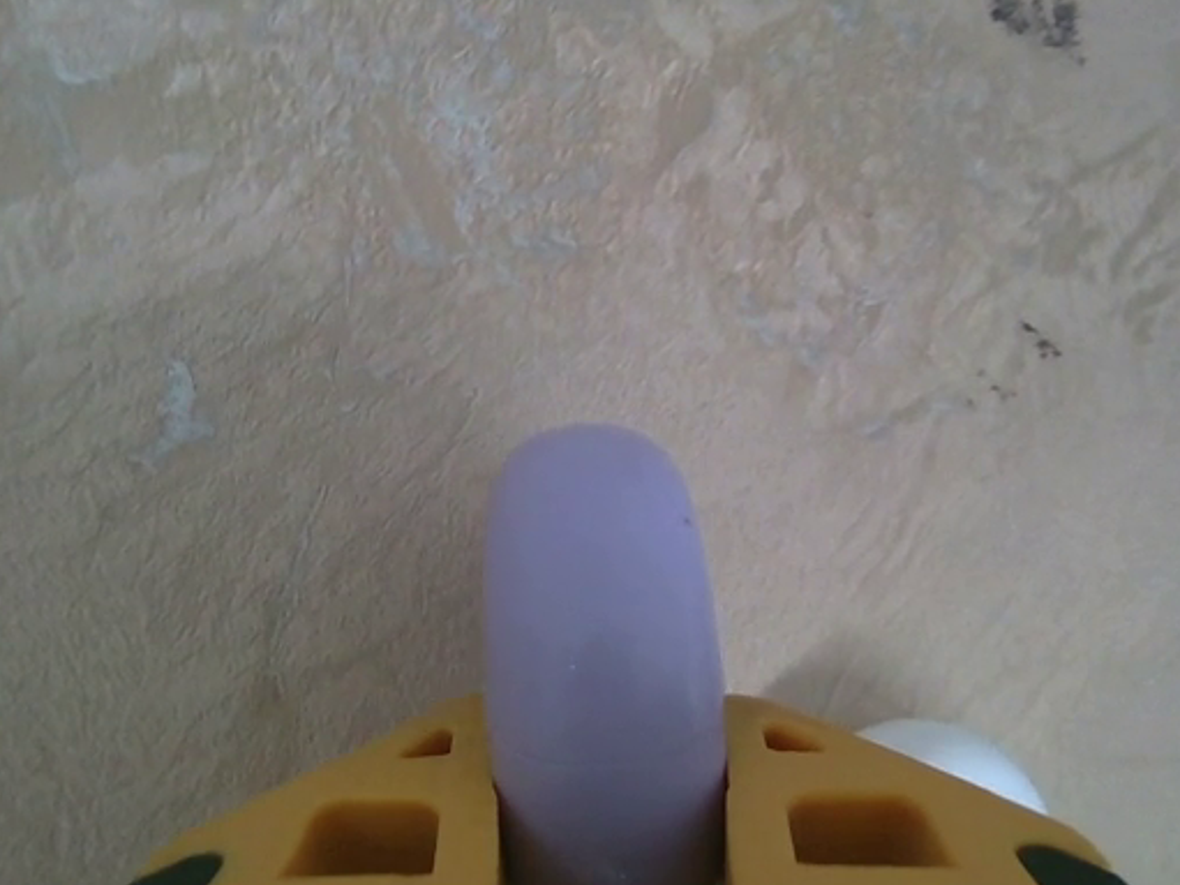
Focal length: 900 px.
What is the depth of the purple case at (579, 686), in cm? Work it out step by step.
Actual span ≈ 1.8 cm
Opposite edges: (488, 686), (721, 686)
Apparent span = 721 − 488 = 233 px
Depth = focal length × actual span / apparent span = 900 × 1.8 / 233 = 7.0 cm
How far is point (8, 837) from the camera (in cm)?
9.4
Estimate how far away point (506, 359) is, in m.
0.127
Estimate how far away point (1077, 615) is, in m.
0.173
